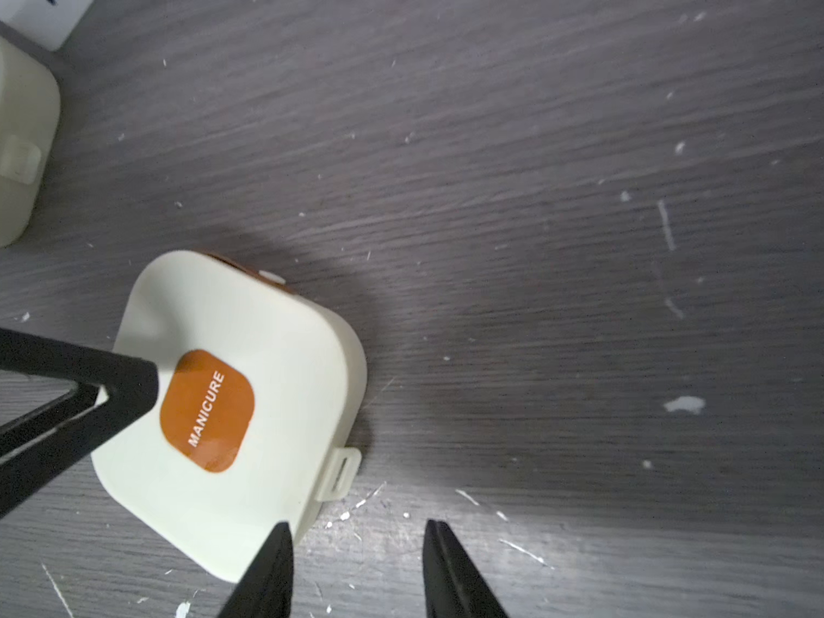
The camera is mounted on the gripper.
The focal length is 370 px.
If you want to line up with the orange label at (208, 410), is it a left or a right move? Left, judging by the image.
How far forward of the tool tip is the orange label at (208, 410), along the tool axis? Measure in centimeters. Close to 4.8 cm.
